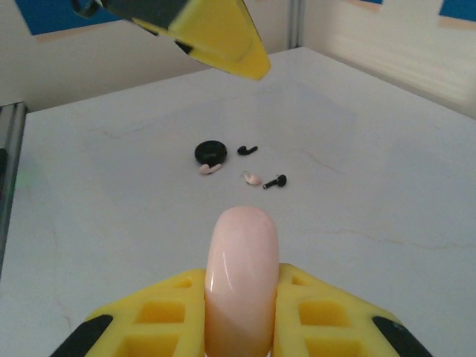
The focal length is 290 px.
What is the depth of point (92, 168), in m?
0.449
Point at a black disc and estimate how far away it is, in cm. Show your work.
Pixel: (212, 152)
Edges: (195, 159), (226, 148)
Size in the image = sqrt((226 - 195)^2 + (159 - 148)^2) = 33 px
True size ≈ 4.8 cm
Depth = focal length * true size / size in the image = 290 * 4.8 / 33 = 42.2 cm
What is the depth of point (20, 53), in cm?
60.2
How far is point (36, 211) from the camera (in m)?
0.386
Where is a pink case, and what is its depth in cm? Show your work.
Pixel: (241, 268)
Edges: (205, 281), (277, 281)
Size in the image = 277 - 205 = 72 px
True size ≈ 1.9 cm
Depth = focal length * true size / size in the image = 290 * 1.9 / 72 = 7.7 cm
